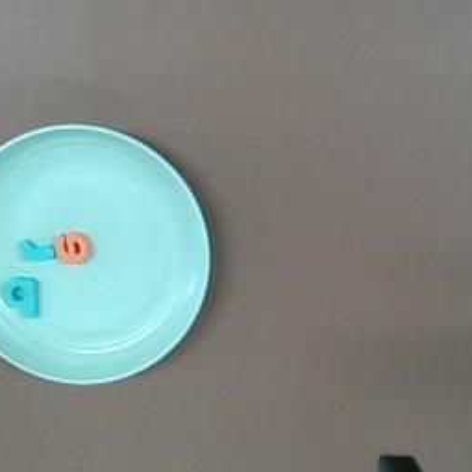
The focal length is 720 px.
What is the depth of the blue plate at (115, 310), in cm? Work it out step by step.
Real span ≈ 19.7 cm
Opposite edges: (78, 126), (78, 382)
Span in pixels = 382 − 126 = 256 px
Depth = focal length × real span ÷ span in pixels = 720 × 19.7 ÷ 256 = 55.4 cm
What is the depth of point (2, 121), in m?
0.547
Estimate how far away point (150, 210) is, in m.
0.547
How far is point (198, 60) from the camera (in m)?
0.535
